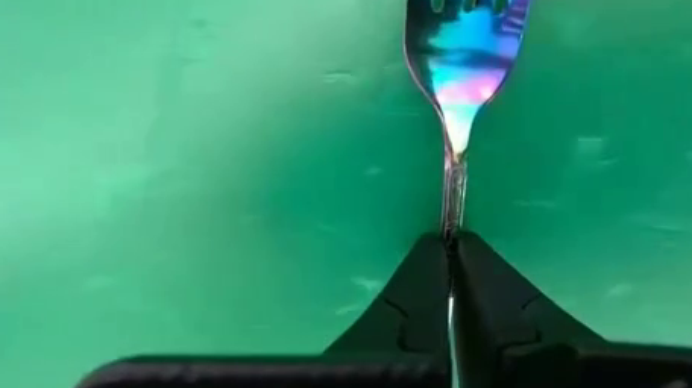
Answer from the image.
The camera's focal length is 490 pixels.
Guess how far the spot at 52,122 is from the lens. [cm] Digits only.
13.3
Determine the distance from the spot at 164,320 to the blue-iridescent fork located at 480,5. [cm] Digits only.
11.8
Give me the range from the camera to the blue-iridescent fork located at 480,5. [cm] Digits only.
9.6
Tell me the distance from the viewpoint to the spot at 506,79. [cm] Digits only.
10.2
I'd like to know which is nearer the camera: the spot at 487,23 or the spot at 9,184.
spot at 487,23
